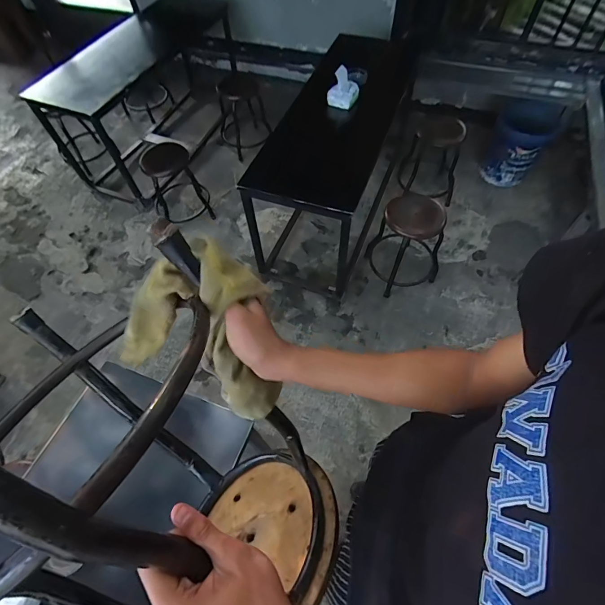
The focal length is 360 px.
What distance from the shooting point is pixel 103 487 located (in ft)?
0.72

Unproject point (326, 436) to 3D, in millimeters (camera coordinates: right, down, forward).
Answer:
(98, 547, 1445)

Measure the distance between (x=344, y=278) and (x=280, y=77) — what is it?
5.607 feet

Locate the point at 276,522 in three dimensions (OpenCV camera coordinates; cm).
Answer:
(-3.5, 29.3, 47.3)

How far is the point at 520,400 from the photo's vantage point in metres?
0.27

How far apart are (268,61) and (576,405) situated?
2.81 metres

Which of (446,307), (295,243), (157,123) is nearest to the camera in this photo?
(446,307)

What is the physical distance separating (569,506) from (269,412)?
305 millimetres

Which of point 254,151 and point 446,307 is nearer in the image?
point 446,307

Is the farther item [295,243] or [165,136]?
[165,136]

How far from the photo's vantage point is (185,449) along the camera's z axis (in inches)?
21.36

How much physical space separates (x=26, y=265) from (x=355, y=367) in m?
2.17

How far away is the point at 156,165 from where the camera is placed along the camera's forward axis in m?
1.74

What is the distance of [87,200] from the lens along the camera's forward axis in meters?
2.12

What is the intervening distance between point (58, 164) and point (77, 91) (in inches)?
30.52

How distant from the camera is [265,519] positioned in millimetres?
485

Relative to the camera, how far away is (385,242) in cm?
190.6

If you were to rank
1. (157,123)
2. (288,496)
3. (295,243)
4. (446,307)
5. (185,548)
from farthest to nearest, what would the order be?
1. (157,123)
2. (295,243)
3. (446,307)
4. (288,496)
5. (185,548)

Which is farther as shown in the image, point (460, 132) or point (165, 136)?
point (165, 136)

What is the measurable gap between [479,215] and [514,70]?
2.733 feet

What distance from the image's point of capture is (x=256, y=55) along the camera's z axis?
7.786 ft

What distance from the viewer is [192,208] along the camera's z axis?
83.44 inches

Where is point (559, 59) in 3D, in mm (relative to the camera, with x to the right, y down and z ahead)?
(1497, -1413, 2070)
